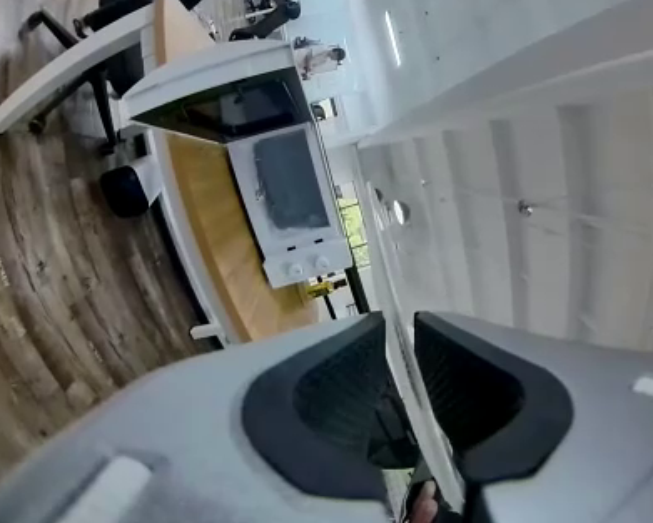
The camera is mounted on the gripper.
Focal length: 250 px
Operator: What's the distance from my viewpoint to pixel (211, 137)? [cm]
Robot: 54.0cm
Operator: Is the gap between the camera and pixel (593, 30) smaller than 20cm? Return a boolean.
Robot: False
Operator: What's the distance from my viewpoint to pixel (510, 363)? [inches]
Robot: 2.4in
